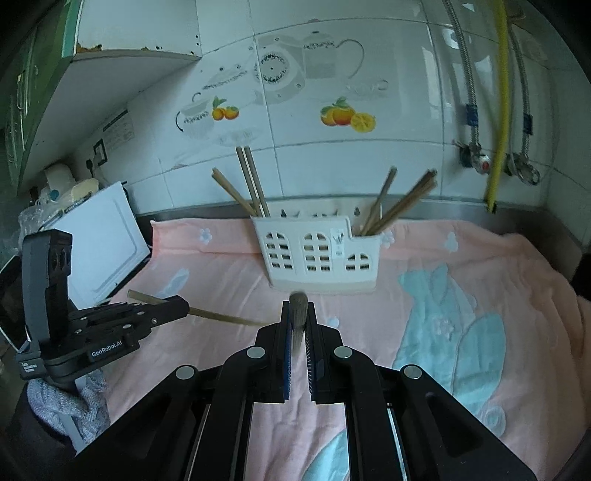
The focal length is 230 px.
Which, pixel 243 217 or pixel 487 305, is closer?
pixel 487 305

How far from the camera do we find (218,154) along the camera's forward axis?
1.479ft

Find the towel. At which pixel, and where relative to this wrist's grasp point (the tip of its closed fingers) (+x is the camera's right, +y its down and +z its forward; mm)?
(425, 307), offset (207, 52, 183)

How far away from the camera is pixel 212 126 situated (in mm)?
414

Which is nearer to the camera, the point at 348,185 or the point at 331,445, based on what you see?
the point at 331,445

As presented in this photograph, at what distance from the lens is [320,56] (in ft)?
0.952

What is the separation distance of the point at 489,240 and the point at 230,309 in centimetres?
52.0

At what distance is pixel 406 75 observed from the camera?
0.888ft

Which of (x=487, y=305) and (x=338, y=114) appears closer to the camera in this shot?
(x=487, y=305)

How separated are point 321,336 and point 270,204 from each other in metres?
0.311

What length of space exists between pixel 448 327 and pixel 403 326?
0.073 metres

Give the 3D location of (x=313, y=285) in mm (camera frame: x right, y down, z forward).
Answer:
(31, 56, 377)

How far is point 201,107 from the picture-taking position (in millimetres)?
392

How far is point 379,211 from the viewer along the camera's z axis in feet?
1.052

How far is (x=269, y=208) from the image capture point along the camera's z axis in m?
0.378

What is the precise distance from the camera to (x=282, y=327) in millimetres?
95

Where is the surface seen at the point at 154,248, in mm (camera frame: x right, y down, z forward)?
(-405, -8, 570)

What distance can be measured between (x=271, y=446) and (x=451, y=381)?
0.748 ft
